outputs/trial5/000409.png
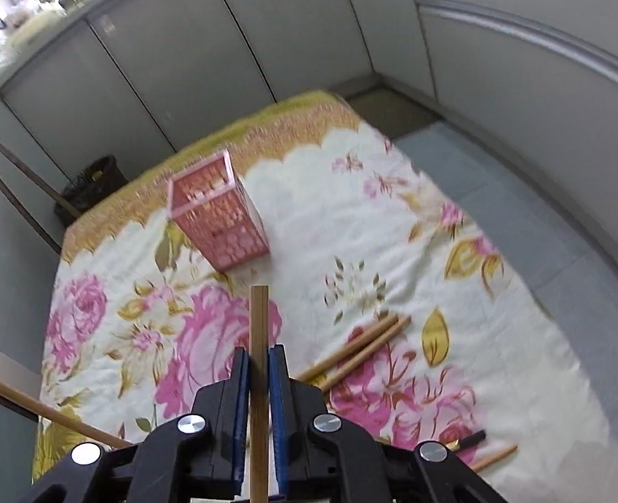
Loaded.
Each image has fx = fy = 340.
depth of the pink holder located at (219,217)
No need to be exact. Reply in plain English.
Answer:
The camera's distance to the pink holder located at (219,217) comes out to 333 millimeters.
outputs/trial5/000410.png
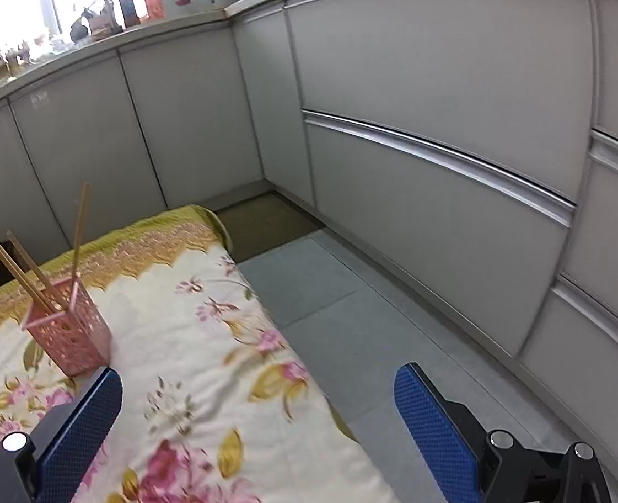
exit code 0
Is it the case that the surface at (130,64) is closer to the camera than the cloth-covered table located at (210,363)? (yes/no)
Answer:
no
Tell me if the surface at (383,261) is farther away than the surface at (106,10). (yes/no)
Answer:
no
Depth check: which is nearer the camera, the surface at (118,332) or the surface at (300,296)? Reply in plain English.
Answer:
Between the surface at (118,332) and the surface at (300,296), the lens is nearest to the surface at (118,332).
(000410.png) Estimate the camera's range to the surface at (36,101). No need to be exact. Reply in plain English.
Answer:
From where the picture was taken, the surface at (36,101) is about 748 millimeters away.
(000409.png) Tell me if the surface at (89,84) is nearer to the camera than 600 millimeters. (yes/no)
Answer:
no
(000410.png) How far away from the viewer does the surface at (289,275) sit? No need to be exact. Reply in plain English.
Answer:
The estimated depth of the surface at (289,275) from the camera is 971 millimeters.
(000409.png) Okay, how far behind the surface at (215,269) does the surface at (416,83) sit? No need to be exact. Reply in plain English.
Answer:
How much farther the surface at (416,83) is than the surface at (215,269) from the camera: 573 millimeters.
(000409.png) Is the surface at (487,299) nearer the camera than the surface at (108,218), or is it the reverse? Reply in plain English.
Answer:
Measured from the camera, the closer of the surface at (487,299) and the surface at (108,218) is the surface at (487,299).
